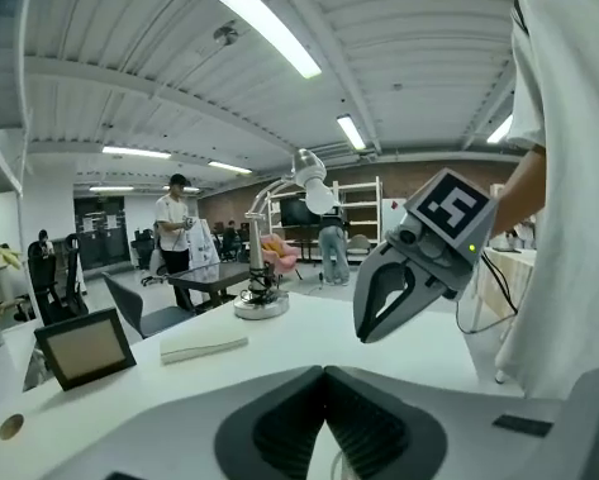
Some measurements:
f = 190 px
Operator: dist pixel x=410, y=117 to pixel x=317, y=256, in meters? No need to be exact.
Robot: about 3.57 m
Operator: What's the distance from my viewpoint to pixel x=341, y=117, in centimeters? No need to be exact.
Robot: about 256 cm
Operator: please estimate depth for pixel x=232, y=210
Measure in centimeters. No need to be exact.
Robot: about 545 cm
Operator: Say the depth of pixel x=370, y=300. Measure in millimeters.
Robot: about 193 mm
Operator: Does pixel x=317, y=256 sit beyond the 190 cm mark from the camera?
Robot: yes
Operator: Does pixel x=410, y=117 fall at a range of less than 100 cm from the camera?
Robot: no
